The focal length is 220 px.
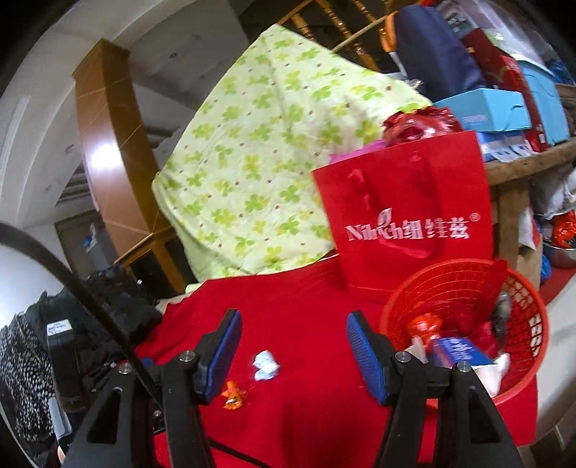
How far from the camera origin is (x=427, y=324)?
25.2 cm

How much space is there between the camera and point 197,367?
7.4 cm

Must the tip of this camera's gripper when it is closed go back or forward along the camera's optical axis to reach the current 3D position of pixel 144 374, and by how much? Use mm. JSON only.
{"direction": "back", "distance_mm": 71}

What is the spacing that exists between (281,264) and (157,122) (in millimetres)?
3468

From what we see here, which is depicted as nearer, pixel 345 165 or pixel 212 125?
pixel 345 165

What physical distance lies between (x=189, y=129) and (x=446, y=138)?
1.329 m

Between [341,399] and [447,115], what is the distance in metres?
0.605

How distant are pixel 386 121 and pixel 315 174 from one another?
0.236m

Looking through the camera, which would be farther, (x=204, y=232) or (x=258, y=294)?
(x=204, y=232)

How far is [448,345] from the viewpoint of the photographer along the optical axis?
18.1cm

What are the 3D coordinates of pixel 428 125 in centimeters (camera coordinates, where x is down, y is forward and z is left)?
(-27.3, 34.5, -29.0)

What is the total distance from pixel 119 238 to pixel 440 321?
1546 millimetres

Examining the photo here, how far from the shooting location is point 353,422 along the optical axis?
25.3cm

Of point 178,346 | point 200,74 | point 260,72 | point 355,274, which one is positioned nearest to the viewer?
point 355,274

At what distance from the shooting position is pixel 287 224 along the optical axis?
1.100 meters

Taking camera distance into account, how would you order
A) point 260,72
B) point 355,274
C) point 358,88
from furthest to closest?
point 260,72 → point 358,88 → point 355,274

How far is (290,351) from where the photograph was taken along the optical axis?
1.540ft

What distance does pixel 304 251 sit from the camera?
102.4 cm

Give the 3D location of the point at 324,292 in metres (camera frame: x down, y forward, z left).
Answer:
(0.114, 0.647, -0.098)

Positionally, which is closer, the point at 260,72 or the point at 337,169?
the point at 337,169

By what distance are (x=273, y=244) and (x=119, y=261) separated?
1009 millimetres

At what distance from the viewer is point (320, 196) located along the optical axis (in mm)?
477

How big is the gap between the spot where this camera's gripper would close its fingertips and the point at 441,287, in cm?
29.3

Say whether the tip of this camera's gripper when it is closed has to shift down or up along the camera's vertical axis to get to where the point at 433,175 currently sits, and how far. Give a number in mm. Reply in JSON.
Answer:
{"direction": "up", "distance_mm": 157}

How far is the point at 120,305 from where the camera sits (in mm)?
726

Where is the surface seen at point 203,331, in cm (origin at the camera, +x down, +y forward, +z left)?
(28.3, 73.4, 32.5)

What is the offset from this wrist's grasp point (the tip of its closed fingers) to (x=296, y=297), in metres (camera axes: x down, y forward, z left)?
(0.102, 0.559, -0.012)
